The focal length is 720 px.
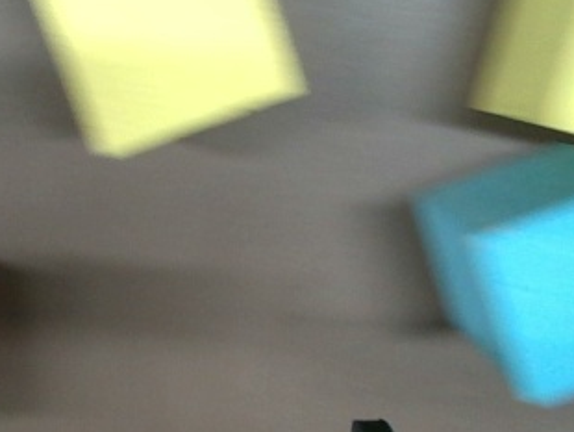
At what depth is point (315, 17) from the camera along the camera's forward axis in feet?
0.864

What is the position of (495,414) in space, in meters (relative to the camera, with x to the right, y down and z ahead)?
(0.083, 0.080, 0.310)

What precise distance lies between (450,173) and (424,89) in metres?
0.034

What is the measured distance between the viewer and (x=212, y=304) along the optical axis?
0.287 meters

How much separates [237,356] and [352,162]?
90 mm

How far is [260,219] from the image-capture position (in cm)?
28.0

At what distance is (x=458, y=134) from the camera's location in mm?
279

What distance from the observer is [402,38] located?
0.268 m

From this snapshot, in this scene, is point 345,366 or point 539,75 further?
point 345,366

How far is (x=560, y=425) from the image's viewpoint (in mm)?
314

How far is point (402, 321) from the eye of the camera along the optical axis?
29.6 cm

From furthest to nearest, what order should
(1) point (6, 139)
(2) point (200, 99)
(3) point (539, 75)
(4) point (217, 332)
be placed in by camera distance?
(4) point (217, 332)
(1) point (6, 139)
(3) point (539, 75)
(2) point (200, 99)

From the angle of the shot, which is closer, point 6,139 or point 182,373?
point 6,139

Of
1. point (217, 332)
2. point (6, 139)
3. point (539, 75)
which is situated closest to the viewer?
point (539, 75)

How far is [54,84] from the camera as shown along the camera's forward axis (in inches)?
10.22

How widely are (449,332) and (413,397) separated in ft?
0.101

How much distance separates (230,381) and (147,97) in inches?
5.41

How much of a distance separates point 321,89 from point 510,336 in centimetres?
10.7

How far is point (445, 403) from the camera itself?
0.306 metres

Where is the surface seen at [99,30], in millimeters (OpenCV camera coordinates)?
(-54, -53, 198)

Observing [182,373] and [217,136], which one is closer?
[217,136]

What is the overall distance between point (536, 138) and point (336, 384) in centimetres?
12.3

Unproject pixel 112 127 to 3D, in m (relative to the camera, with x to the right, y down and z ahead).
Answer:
(-0.051, -0.026, 0.205)
